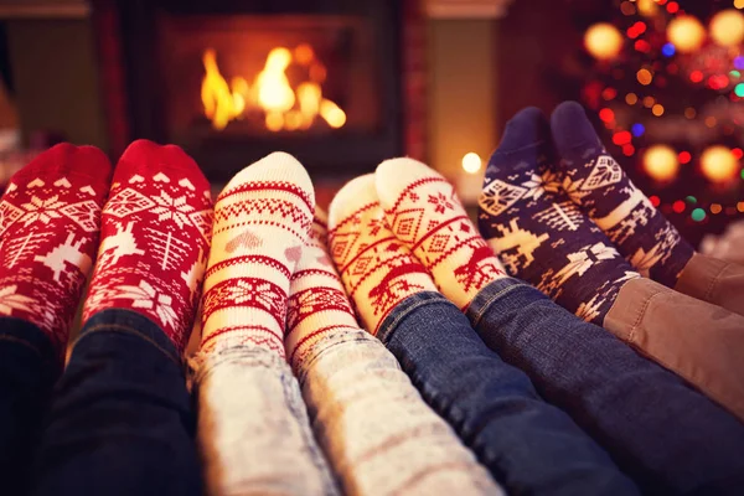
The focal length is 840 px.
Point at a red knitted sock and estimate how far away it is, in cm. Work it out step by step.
Pixel: (153, 239)
Edges: (150, 319), (160, 148)
Apparent span = √((160 − 150)² + (319 − 148)²) = 171 px
True span ≈ 18.0 cm
Depth = focal length × true span ÷ apparent span = 840 × 18.0 ÷ 171 = 88.4 cm
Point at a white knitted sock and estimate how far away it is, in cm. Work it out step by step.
Pixel: (256, 254)
Edges: (233, 346), (280, 153)
Apparent span = √((280 − 233)² + (346 − 153)²) = 199 px
True span ≈ 21.2 cm
Depth = focal length × true span ÷ apparent span = 840 × 21.2 ÷ 199 = 89.5 cm
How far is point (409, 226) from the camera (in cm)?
98.8
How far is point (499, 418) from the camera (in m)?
0.67
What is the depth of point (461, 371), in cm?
71.4
